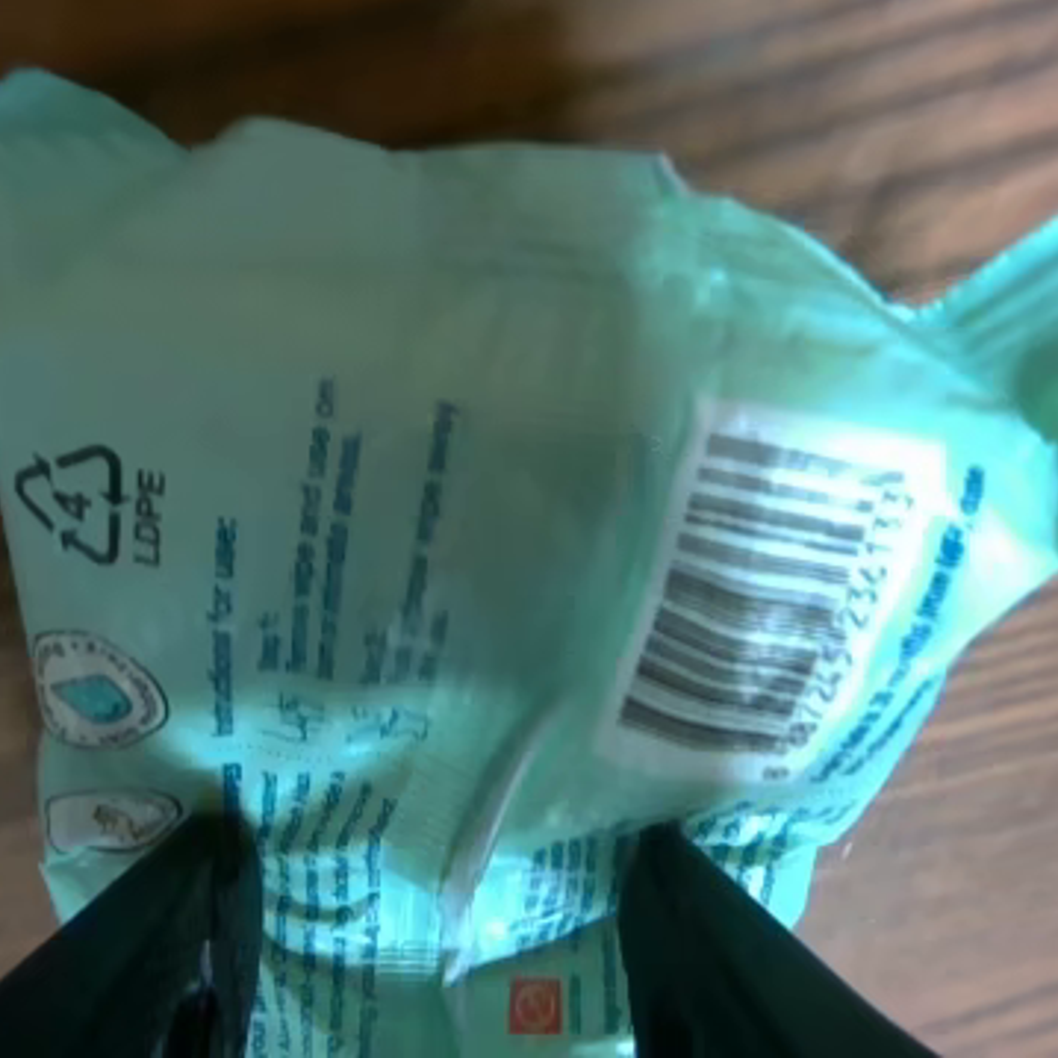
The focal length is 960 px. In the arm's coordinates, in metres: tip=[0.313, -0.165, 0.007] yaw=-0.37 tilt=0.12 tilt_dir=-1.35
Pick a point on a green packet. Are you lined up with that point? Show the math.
Green packet: at (534, 514)
Going straight down, the gripper lands at: (420, 868)
Offset right in the image: about 0.008 m
Offset up in the image: about 0.044 m
Image right, in the arm's axes = (cos(yaw), sin(yaw)) = (cos(-0.37), sin(-0.37)) = (0.932, -0.362)
Image up, in the arm's axes = (-sin(yaw), cos(yaw)) = (0.362, 0.932)
Move = offset right * image right + offset up * image up = 0.008 * (0.932, -0.362) + 0.044 * (0.362, 0.932) = (0.023, 0.038) m
New position = tip + move = (0.313, -0.165) + (0.023, 0.038) = (0.336, -0.127) m
Distance to move = sqrt(0.023^2 + 0.038^2) = 0.044 m
Lined up (within 0.02 m)? 0.044 >= 0.02, so no
